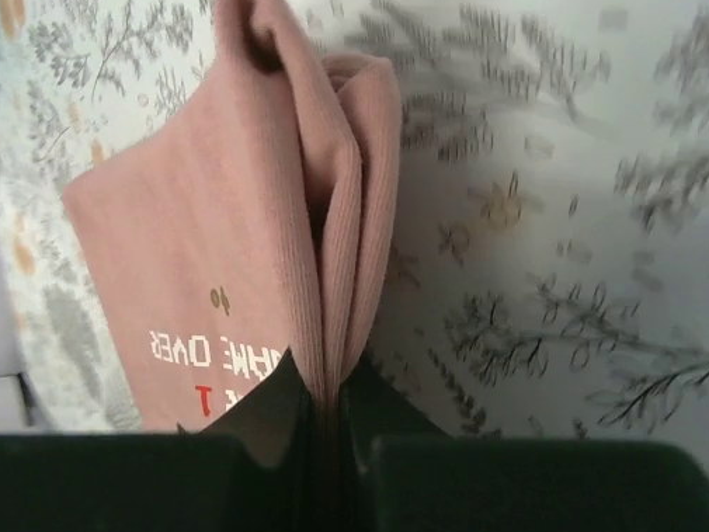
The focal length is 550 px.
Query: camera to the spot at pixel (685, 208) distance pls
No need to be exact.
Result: About 10 centimetres
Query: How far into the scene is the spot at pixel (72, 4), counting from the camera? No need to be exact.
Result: About 29 centimetres
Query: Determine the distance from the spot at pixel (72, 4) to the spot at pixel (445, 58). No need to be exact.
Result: About 25 centimetres
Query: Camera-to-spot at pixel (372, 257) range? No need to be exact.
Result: About 10 centimetres
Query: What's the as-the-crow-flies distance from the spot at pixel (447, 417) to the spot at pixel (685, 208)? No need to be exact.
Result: About 9 centimetres
